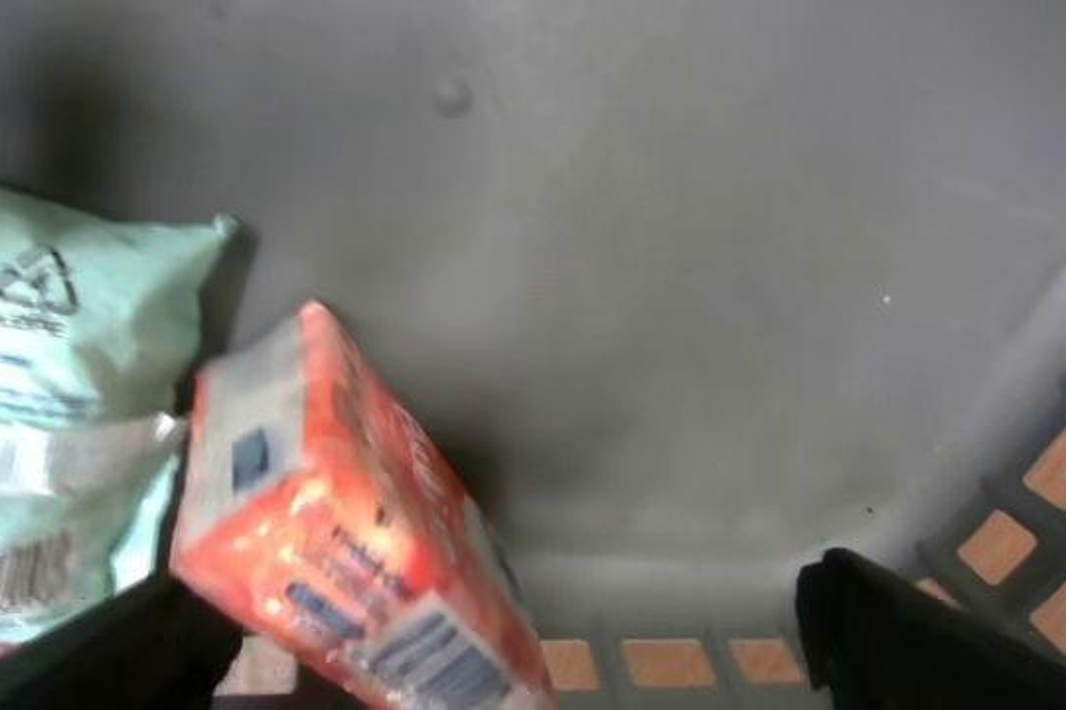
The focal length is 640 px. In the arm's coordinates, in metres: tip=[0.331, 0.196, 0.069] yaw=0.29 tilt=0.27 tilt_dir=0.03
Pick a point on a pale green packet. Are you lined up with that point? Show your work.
Pale green packet: at (46, 294)
Going straight down, the gripper lands at: (463, 396)
Gap right in the picture ≈ -0.060 m
Gap up in the picture ≈ 0.040 m
Picture right, in the arm's axes = (cos(yaw), sin(yaw)) = (cos(0.29), sin(0.29)) = (0.958, 0.286)
Picture up, in the arm's axes = (-sin(yaw), cos(yaw)) = (-0.286, 0.958)
Move = gap right × picture right + gap up × picture up = -0.060 × (0.958, 0.286) + 0.040 × (-0.286, 0.958) = (-0.069, 0.021) m
Target = tip + move = (0.331, 0.196) + (-0.069, 0.021) = (0.262, 0.217) m
Length of the move = √((-0.069)² + 0.021²) = 0.072 m
Lined up (within 0.02 m)? 0.072 ≥ 0.02, so no
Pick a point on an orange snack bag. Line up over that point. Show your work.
Orange snack bag: at (340, 551)
Going straight down, the gripper lands at: (463, 396)
Gap right in the picture ≈ -0.025 m
Gap up in the picture ≈ 0.013 m, ignoring height (the point only appears below the landing spot because of the viewpoint)
Picture right, in the arm's axes = (cos(yaw), sin(yaw)) = (cos(0.29), sin(0.29)) = (0.958, 0.286)
Picture up, in the arm's axes = (-sin(yaw), cos(yaw)) = (-0.286, 0.958)
Move = gap right × picture right + gap up × picture up = -0.025 × (0.958, 0.286) + 0.013 × (-0.286, 0.958) = (-0.028, 0.005) m
Target = tip + move = (0.331, 0.196) + (-0.028, 0.005) = (0.303, 0.201) m
Length of the move = √((-0.028)² + 0.005²) = 0.028 m
Lined up before moving (within 0.02 m)? 0.028 ≥ 0.02, so no
